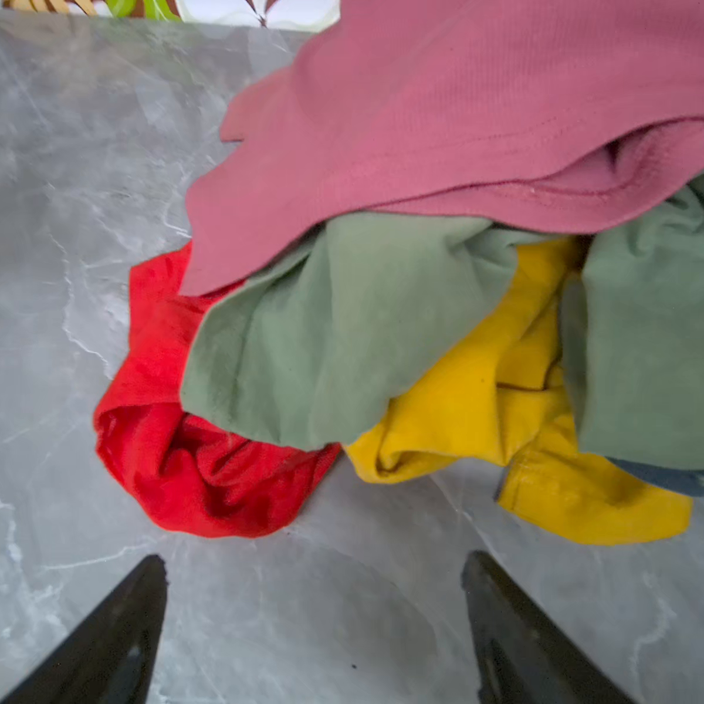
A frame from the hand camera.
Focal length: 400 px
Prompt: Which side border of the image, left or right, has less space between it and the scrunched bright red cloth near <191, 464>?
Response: Left.

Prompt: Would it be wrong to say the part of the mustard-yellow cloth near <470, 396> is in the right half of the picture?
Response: No.

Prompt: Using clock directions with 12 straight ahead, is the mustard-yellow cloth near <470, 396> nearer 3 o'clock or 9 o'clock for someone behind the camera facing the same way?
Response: 3 o'clock.

